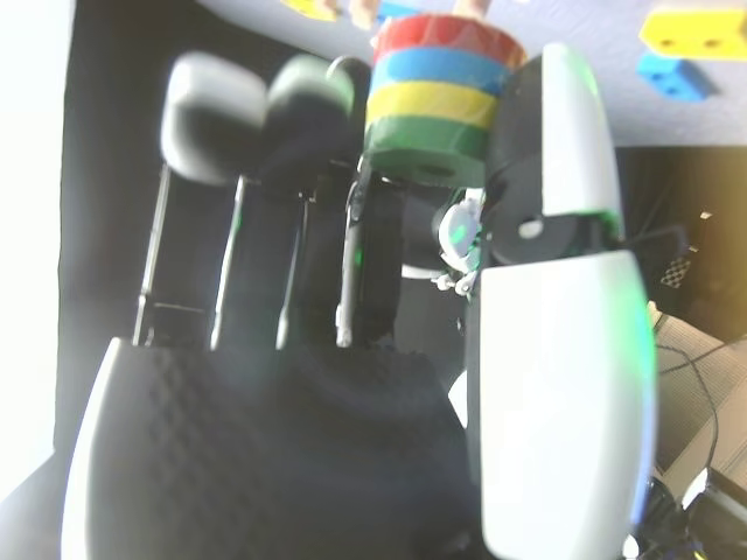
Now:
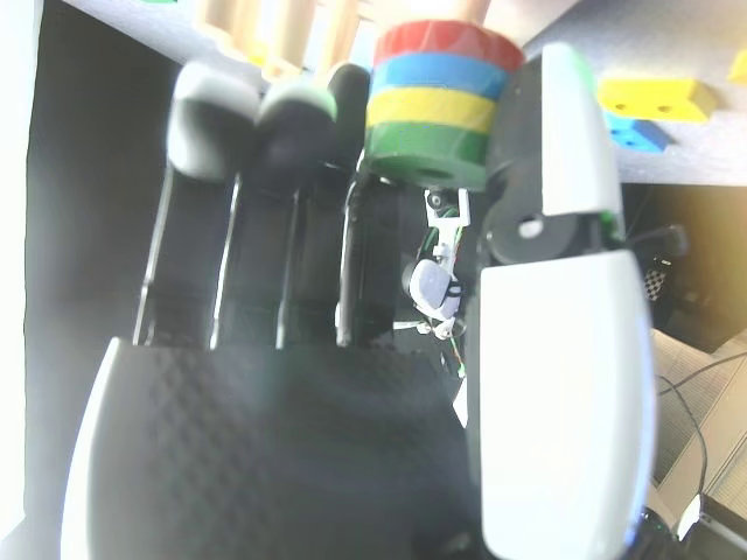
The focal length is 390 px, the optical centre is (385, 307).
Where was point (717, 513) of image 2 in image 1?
[722, 485]
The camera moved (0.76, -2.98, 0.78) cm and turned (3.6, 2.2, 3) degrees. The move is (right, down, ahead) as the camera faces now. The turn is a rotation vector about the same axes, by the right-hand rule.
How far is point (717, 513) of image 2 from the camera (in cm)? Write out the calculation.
Match in image 1: (722, 485)
Lens distortion: too large to triangulate
Estimated depth ≈ 50.8 cm
